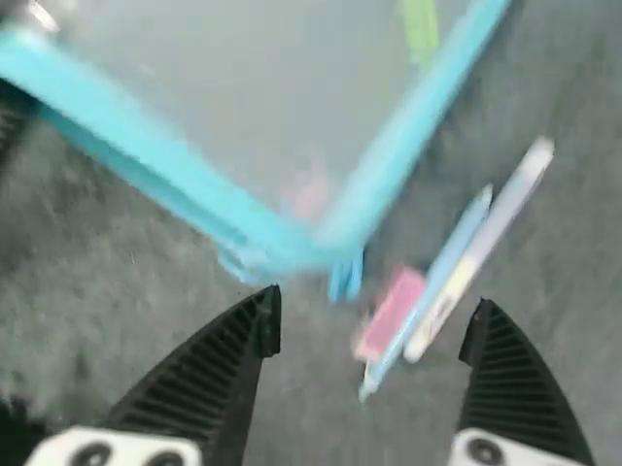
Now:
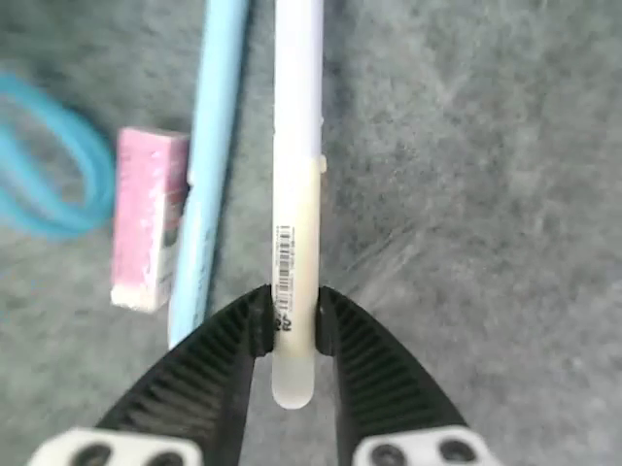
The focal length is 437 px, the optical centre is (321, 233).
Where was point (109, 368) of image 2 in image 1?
[271, 375]
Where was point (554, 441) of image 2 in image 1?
out of view
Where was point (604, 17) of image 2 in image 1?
out of view
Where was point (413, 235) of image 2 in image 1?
hidden
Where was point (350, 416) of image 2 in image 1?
on the gripper
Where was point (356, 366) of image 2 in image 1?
on the gripper
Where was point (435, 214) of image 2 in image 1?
hidden
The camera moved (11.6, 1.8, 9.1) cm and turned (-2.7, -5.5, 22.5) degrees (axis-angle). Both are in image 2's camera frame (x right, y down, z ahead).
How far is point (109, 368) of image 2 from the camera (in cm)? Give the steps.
Match in image 1: (271, 375)
Lens distortion: small
With the camera's turn undone = (271, 375) rotated by (2.7, 5.5, -22.5) degrees = (366, 353)
Shift in x = 366 − 109 = 257 px
Pixels from centre = 366 − 321 = 45 px
Depth = (focal length × move right − pixels from centre × move ahead) ÷ shift = (437 × 11.6 − 45 × 9.1) ÷ 257 = (5069.2 − 409.5) ÷ 257 = 4659.7 ÷ 257 = 18.1 cm
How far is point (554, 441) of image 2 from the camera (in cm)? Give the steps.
Match in image 1: out of view, so can't triangulate
Depth by eye ≈ 21.3 cm
